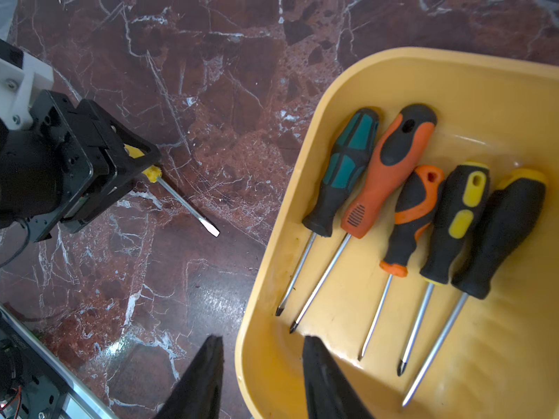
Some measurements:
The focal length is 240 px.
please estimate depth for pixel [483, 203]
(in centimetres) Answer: 17.0 centimetres.
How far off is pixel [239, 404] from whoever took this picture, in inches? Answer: 8.8 inches.
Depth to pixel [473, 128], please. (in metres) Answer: 0.185 metres.
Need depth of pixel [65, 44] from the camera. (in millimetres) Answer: 307 millimetres.
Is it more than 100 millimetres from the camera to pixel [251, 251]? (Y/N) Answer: Y.
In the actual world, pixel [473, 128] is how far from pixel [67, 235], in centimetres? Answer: 43.9 centimetres.
